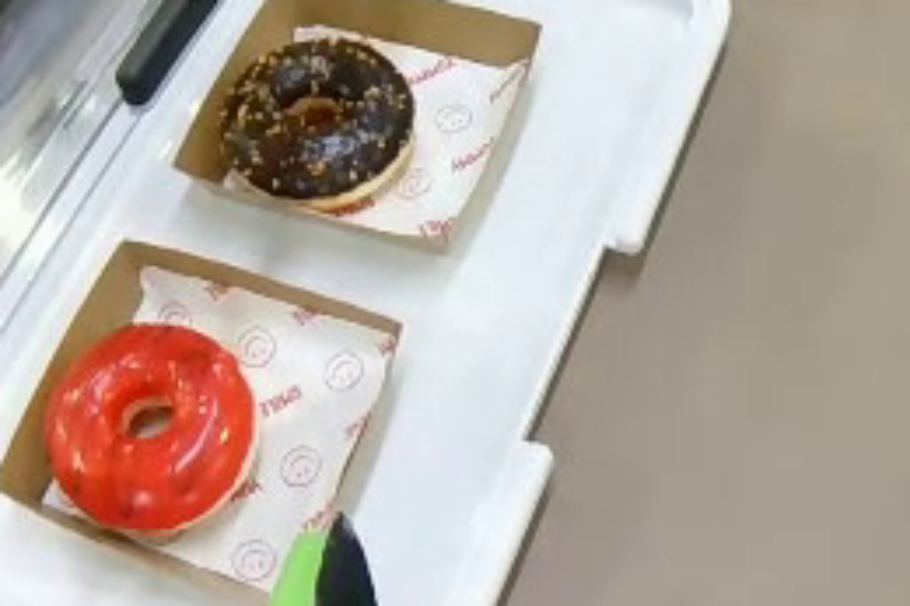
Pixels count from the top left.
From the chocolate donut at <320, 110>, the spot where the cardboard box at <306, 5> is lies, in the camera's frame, 1.8 cm to the left, 5.6 cm up and 4.3 cm forward.
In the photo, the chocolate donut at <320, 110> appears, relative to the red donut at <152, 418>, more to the right.
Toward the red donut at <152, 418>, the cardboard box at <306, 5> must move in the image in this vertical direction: down.
